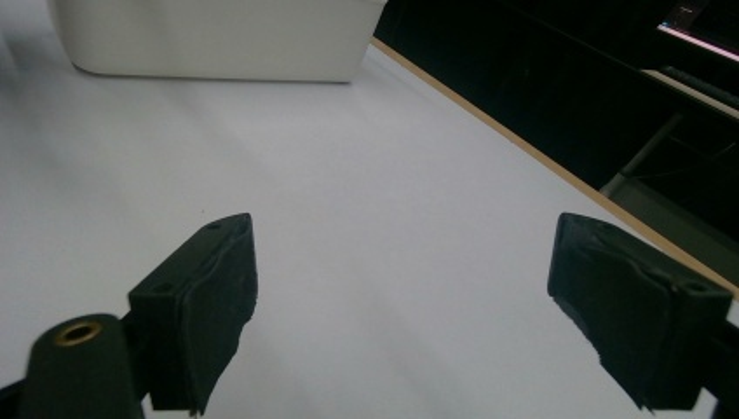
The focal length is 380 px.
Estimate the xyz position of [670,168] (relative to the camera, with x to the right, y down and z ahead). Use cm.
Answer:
(123.0, -17.2, 152.6)

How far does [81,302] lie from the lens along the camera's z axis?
0.512 ft

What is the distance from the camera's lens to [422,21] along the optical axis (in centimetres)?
147.1

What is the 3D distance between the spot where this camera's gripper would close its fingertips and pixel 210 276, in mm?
57

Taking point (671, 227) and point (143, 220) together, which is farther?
point (671, 227)

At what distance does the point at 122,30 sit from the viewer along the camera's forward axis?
0.26 metres

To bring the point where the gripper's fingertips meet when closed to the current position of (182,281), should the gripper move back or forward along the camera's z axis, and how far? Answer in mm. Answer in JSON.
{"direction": "back", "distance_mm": 48}

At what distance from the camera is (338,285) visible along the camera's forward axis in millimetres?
210

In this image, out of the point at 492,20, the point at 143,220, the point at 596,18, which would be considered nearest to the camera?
the point at 143,220

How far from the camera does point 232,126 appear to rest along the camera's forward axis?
0.29 m

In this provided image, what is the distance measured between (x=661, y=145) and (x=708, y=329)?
68.52 inches

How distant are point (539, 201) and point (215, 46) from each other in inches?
12.91

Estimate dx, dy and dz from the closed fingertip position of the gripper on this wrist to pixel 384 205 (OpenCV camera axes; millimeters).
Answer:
(3, -12, 169)

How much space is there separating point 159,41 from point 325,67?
6.18 inches

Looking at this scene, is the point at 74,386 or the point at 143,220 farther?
the point at 143,220

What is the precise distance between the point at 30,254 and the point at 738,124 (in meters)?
1.21

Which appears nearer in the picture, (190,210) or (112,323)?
(112,323)

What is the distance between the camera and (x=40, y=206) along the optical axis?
0.599 feet

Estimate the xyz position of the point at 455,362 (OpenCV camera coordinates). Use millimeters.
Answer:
(46, 79, 198)

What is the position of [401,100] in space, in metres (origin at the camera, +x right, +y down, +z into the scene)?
(0.040, -0.131, 0.451)

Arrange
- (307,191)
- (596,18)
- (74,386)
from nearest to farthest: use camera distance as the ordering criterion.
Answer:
(74,386) < (307,191) < (596,18)

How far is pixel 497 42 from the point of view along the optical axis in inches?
56.66

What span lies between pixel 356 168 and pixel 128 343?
25.3 centimetres

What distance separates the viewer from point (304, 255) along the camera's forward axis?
0.22 m

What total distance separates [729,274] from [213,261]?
1855mm

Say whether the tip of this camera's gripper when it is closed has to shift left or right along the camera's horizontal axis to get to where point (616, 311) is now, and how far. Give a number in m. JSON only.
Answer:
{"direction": "right", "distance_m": 0.041}

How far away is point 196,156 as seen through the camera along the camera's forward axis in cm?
25.0
